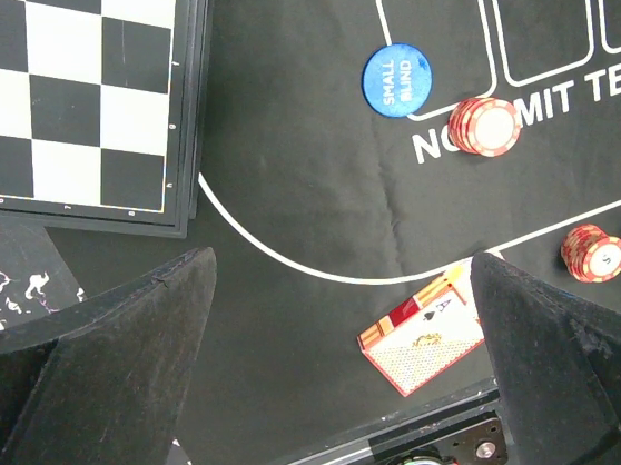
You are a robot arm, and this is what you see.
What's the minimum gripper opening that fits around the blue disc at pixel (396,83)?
5.0 centimeters
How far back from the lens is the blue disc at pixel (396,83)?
30.1 centimeters
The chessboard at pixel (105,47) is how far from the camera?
23.3 centimeters
